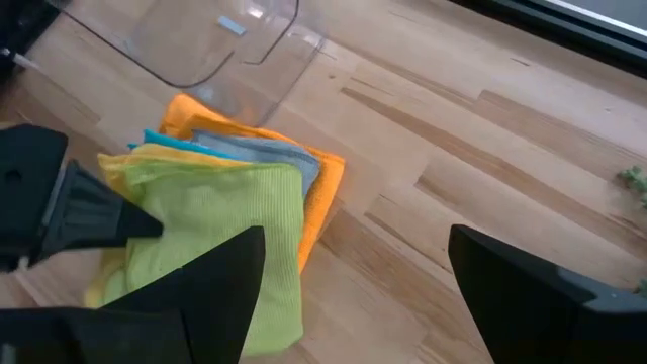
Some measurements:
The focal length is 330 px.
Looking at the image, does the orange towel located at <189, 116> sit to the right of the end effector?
No.
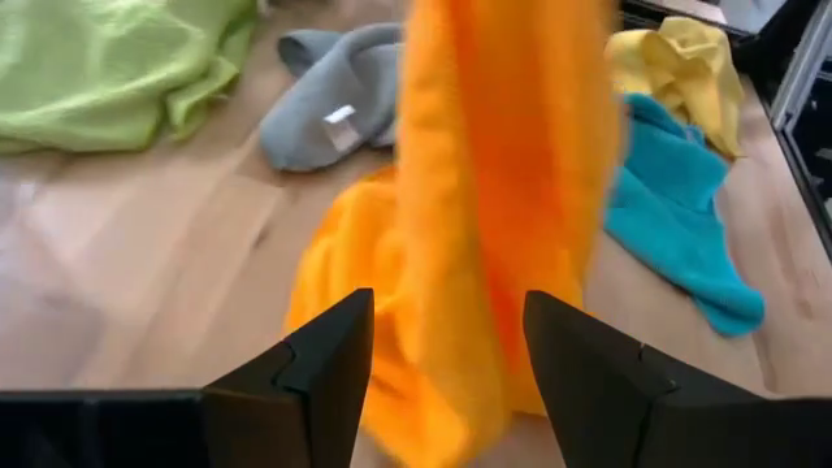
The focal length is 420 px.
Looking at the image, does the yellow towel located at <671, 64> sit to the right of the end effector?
Yes.
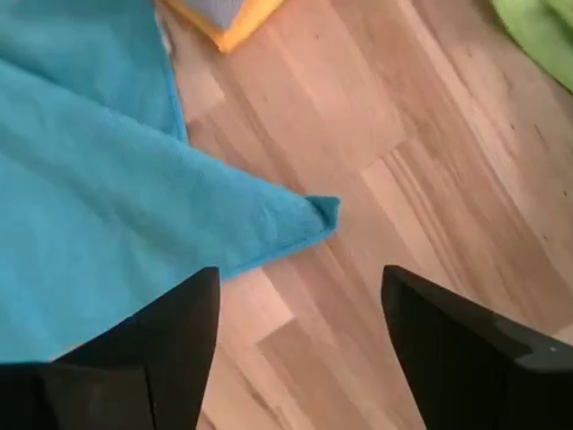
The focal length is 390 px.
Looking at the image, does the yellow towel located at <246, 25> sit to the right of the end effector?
No.
